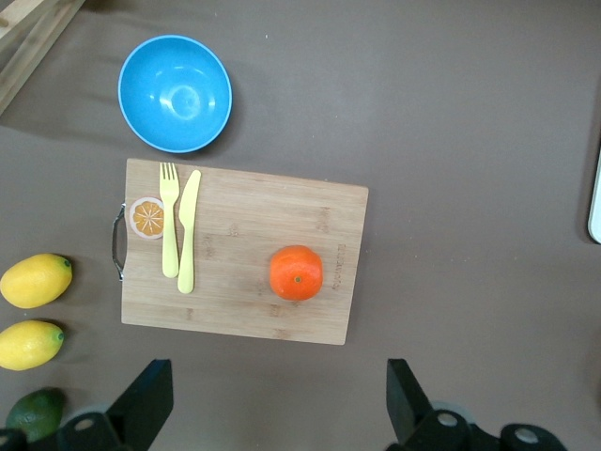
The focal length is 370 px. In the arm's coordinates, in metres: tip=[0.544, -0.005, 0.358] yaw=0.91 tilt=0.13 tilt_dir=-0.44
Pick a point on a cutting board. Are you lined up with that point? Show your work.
Cutting board: pixel (251, 213)
Going straight down, the gripper lands at: (288, 220)
Offset right in the image ≈ -0.051 m
Offset up in the image ≈ 0.011 m
Image right, in the arm's axes = (cos(yaw), sin(yaw)) = (cos(0.91), sin(0.91)) = (0.614, 0.790)
Image up, in the arm's axes = (-sin(yaw), cos(yaw)) = (-0.790, 0.614)
Move = offset right * image right + offset up * image up = -0.051 * (0.614, 0.790) + 0.011 * (-0.790, 0.614) = (-0.040, -0.034) m
Goal = tip + move = (0.544, -0.005) + (-0.040, -0.034) = (0.504, -0.039) m
Distance to move = sqrt((-0.040)^2 + (-0.034)^2) = 0.052 m
Lined up (within 0.02 m)? 0.052 >= 0.02, so no
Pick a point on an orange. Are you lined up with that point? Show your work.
Orange: pixel (295, 268)
Going straight down, the gripper lands at: (288, 220)
Offset right in the image ≈ 0.008 m
Offset up in the image ≈ -0.051 m
Image right, in the arm's axes = (cos(yaw), sin(yaw)) = (cos(0.91), sin(0.91)) = (0.614, 0.790)
Image up, in the arm's axes = (-sin(yaw), cos(yaw)) = (-0.790, 0.614)
Move = offset right * image right + offset up * image up = 0.008 * (0.614, 0.790) + (-0.051) * (-0.790, 0.614) = (0.045, -0.025) m
Goal = tip + move = (0.544, -0.005) + (0.045, -0.025) = (0.589, -0.030) m
Distance to move = sqrt(0.045^2 + (-0.025)^2) = 0.051 m
Lined up (within 0.02 m)? 0.051 >= 0.02, so no
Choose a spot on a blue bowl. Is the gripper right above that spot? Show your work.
Blue bowl: pixel (174, 82)
Going straight down, the gripper lands at: (288, 220)
Offset right in the image ≈ -0.141 m
Offset up in the image ≈ 0.185 m
Image right, in the arm's axes = (cos(yaw), sin(yaw)) = (cos(0.91), sin(0.91)) = (0.614, 0.790)
Image up, in the arm's axes = (-sin(yaw), cos(yaw)) = (-0.790, 0.614)
Move = offset right * image right + offset up * image up = -0.141 * (0.614, 0.790) + 0.185 * (-0.790, 0.614) = (-0.233, 0.002) m
Goal = tip + move = (0.544, -0.005) + (-0.233, 0.002) = (0.311, -0.003) m
Distance to move = sqrt((-0.233)^2 + 0.002^2) = 0.233 m
Lined up (within 0.02 m)? 0.233 >= 0.02, so no
